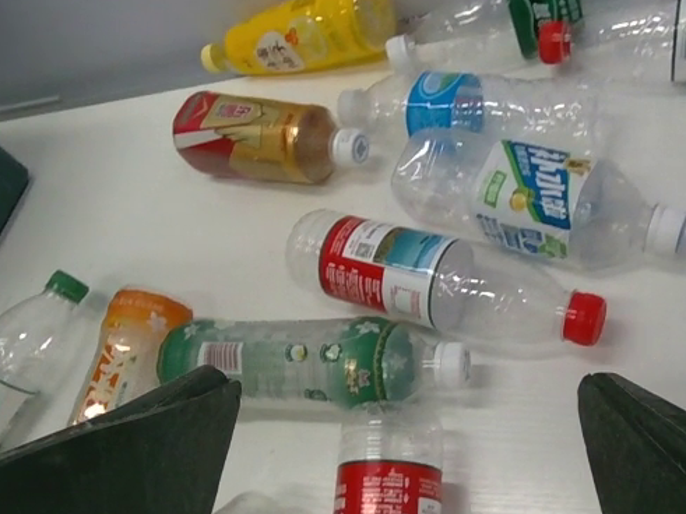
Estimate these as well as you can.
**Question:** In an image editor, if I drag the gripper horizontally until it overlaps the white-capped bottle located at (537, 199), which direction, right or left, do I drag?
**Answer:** Right

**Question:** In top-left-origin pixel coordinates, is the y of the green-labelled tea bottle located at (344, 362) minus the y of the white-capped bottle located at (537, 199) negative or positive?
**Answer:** Positive

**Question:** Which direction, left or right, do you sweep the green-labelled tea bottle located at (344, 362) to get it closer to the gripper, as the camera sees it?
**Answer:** Right

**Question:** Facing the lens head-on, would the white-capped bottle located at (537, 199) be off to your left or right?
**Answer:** Left

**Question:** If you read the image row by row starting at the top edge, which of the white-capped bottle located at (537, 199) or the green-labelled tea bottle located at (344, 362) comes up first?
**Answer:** The white-capped bottle

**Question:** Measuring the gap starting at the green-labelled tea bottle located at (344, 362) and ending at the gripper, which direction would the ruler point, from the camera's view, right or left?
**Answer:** Right

